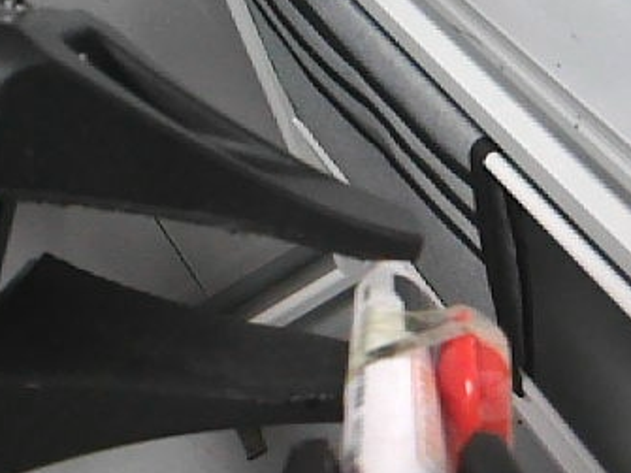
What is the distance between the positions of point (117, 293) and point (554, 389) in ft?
1.680

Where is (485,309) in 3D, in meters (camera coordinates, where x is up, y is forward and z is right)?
(-0.051, 0.628, 0.117)

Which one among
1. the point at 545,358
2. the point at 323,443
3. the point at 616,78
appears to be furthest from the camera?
the point at 545,358

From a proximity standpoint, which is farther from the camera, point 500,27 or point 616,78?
point 500,27

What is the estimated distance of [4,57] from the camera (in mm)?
131

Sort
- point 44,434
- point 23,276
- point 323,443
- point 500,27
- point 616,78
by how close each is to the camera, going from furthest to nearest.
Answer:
1. point 500,27
2. point 616,78
3. point 23,276
4. point 44,434
5. point 323,443

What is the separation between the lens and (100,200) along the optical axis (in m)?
0.140

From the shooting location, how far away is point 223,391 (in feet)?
0.495

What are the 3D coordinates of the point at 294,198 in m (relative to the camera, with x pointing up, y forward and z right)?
(0.006, 0.145, -0.003)

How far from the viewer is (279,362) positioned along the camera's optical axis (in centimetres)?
16.1

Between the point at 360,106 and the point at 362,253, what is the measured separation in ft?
1.627

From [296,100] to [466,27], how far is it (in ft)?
1.635

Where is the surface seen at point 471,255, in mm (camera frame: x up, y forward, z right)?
(-12, 581, 100)

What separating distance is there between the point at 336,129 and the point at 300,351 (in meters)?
0.604

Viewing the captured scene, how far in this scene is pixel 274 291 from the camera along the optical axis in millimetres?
1262

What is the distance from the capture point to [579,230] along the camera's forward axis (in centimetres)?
43.1

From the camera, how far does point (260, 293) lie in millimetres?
1262

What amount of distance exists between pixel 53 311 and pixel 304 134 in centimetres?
80.8

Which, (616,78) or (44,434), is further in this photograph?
(616,78)

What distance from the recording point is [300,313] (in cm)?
126.0

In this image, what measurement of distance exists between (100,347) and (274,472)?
107.4cm

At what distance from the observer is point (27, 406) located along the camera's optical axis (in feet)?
0.479

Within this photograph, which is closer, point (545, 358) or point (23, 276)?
point (23, 276)
